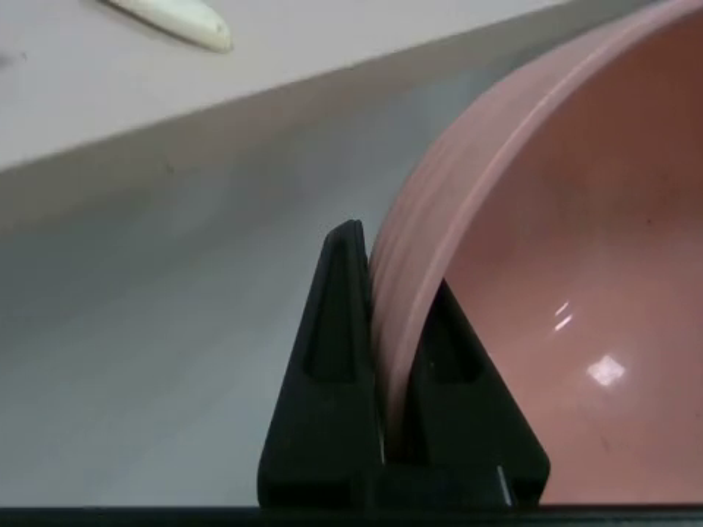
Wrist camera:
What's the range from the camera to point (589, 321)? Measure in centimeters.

16.8 centimeters

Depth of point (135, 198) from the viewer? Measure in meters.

0.163 meters

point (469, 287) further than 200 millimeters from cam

No

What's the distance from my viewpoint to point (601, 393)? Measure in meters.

0.167 meters

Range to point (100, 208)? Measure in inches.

6.1 inches

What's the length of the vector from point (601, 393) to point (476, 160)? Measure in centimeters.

12.1 centimeters

